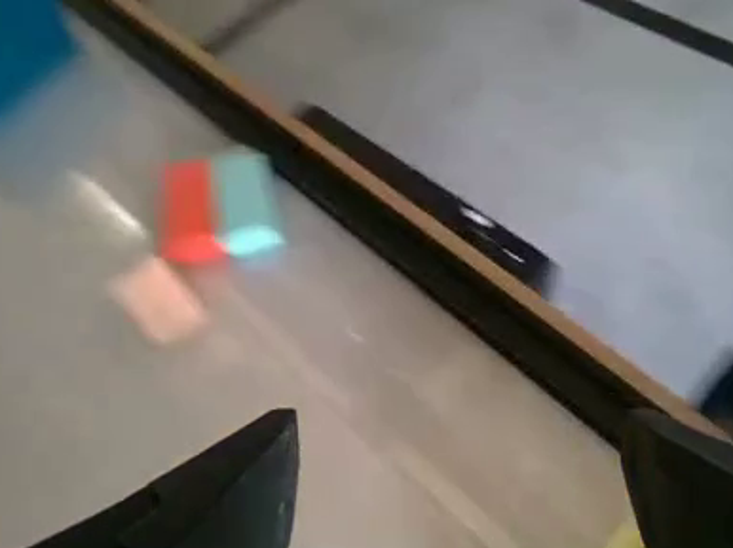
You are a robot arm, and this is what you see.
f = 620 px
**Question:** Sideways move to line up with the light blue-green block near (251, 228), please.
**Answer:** 0.089 meters to the left

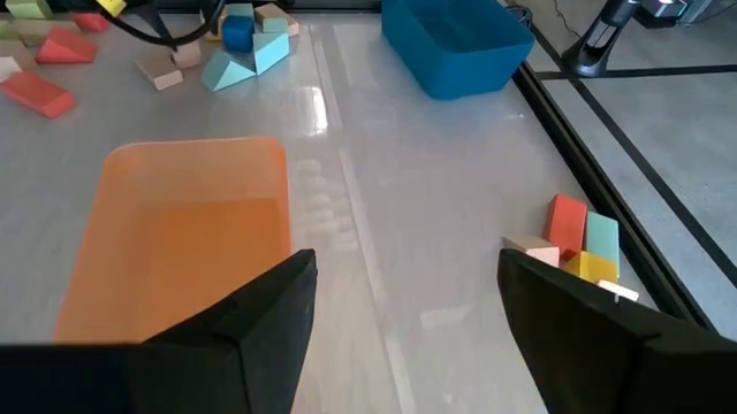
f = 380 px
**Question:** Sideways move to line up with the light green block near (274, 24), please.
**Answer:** 0.125 meters to the left

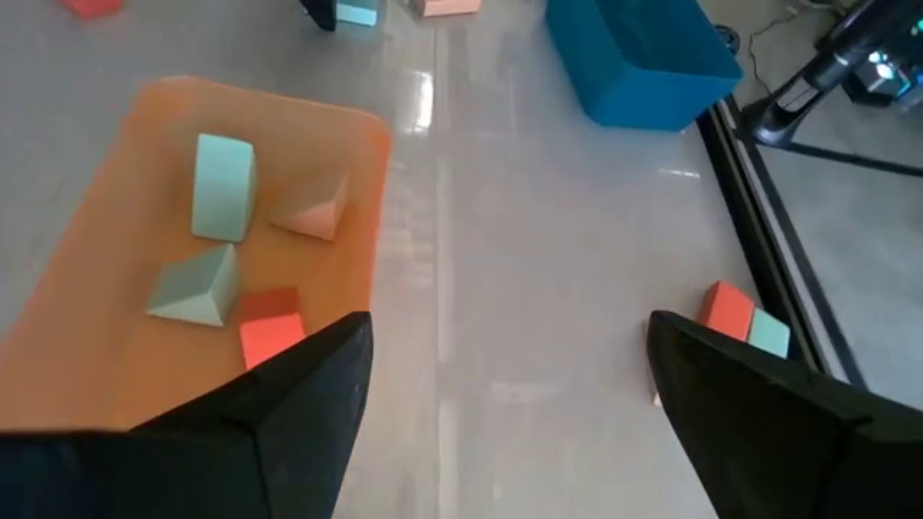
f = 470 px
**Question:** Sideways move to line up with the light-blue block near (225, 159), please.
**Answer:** 0.142 meters to the left

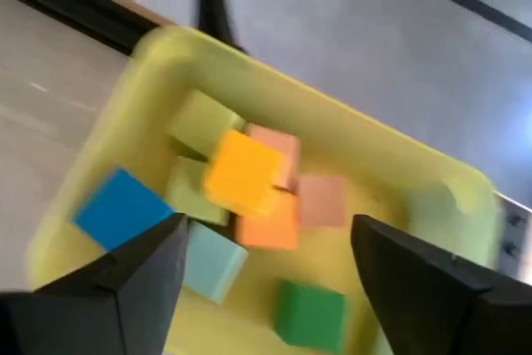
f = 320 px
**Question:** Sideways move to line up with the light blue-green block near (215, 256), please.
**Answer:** 0.022 meters to the left

